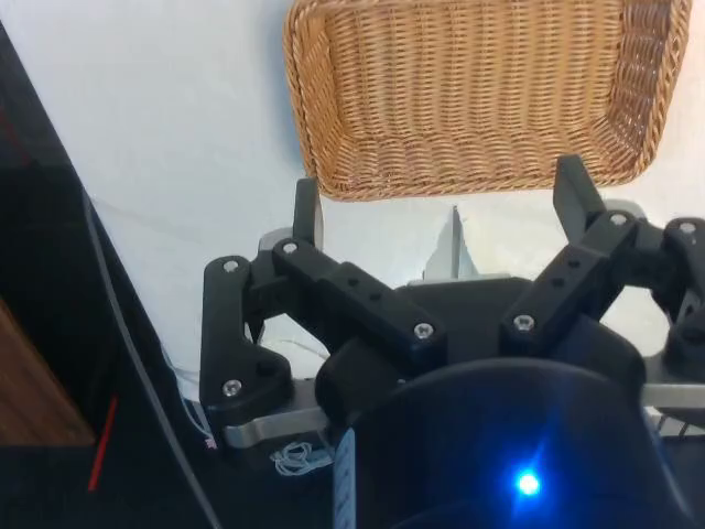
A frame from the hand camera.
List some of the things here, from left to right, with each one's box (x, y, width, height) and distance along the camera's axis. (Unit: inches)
brown wooden board: [0, 300, 95, 146], 53.9 in
brown wicker basket: [284, 0, 408, 201], 23.1 in

